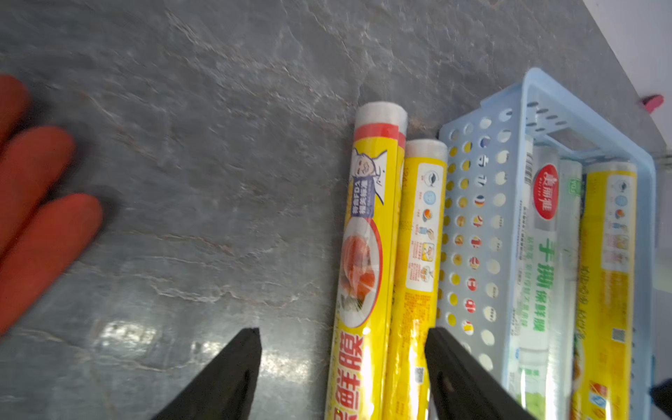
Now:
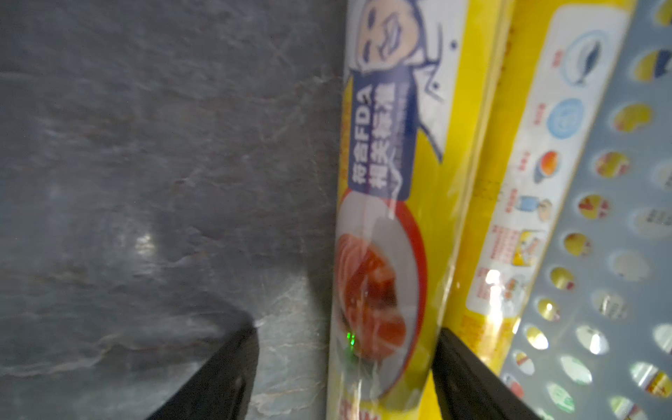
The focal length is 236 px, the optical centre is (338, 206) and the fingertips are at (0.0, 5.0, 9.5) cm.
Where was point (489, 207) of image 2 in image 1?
[409, 233]
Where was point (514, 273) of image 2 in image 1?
[424, 264]
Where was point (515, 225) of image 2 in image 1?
[420, 240]
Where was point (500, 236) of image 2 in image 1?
[414, 245]
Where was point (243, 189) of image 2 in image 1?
[302, 220]
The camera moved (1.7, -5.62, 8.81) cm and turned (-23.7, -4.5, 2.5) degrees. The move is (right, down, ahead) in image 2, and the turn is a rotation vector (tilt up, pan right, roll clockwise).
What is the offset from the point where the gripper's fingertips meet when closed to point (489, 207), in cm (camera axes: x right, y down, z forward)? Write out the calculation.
Same point in image 1: (409, 233)
Lens distortion: small
Corrected for the turn = (409, 233) rotated by (23.7, 4.5, -2.5) degrees = (433, 128)
Parallax in y = 128 - 207 = -79 px
Pixels from centre = 128 - 206 = -78 px
Depth = (focal length * move down - pixels from centre * move ahead) / parallax = (236 * (-5.62) - (-78) * 8.81) / (-79) = (-1326.32 - (-687.18)) / (-79) = -639.14 / (-79) = 8.1 cm
Right of the camera = (x - centre x) * depth / focal length = (489 - 338) * 8.1 / 236 = 5.2 cm
Down from the camera = (y - centre y) * depth / focal length = (207 - 206) * 8.1 / 236 = 0.0 cm
Offset = (right, down, depth) - fingertips = (5.2, 0.0, 8.1) - (0.0, 5.0, 9.5) = (5.2, -5.0, -1.4) cm
Between the fingers? no
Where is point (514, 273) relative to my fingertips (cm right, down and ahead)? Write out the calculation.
Same point in image 1: (424, 264)
Lens distortion: small
Corrected for the turn = (424, 264) rotated by (23.7, 4.5, -2.5) degrees = (445, 161)
Parallax in y = 161 - 273 = -112 px
Pixels from centre = 161 - 206 = -45 px
Depth = (focal length * move down - pixels from centre * move ahead) / parallax = (236 * (-5.62) - (-45) * 8.81) / (-112) = (-1326.32 - (-396.45)) / (-112) = -929.87 / (-112) = 8.3 cm
Right of the camera ~ 6.3 cm
Down from the camera ~ 2.2 cm
Offset = (right, down, depth) - fingertips = (6.3, 2.2, 8.3) - (0.0, 5.0, 9.5) = (6.3, -2.8, -1.2) cm
Between the fingers? no
